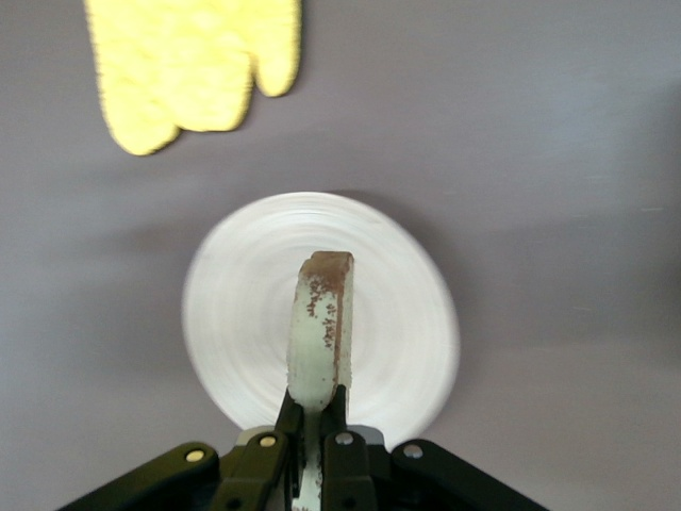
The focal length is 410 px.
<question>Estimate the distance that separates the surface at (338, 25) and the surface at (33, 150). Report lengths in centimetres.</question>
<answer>About 43.4 cm apart.</answer>
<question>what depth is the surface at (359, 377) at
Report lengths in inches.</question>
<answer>Roughly 18.3 in.</answer>
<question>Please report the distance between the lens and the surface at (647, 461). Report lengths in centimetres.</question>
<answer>Roughly 41.1 cm.</answer>
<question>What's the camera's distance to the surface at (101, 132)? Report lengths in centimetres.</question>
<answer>The surface at (101, 132) sits about 50.6 cm away.</answer>
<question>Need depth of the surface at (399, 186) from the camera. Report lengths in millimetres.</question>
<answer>Close to 427 mm.</answer>
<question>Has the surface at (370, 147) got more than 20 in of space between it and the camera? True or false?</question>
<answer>False</answer>
